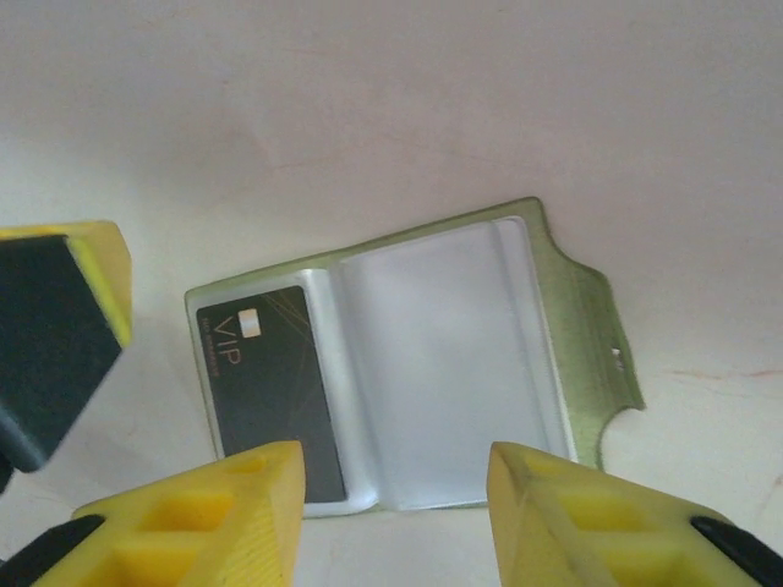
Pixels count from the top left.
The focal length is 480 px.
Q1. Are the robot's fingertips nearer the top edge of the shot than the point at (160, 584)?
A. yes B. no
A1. A

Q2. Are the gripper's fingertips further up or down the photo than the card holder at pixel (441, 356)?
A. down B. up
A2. A

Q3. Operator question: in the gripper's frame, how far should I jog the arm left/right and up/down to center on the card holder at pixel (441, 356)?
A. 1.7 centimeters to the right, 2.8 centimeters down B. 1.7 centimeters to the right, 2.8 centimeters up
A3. A

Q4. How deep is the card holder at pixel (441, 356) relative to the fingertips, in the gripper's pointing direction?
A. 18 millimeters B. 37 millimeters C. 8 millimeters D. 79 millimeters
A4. D

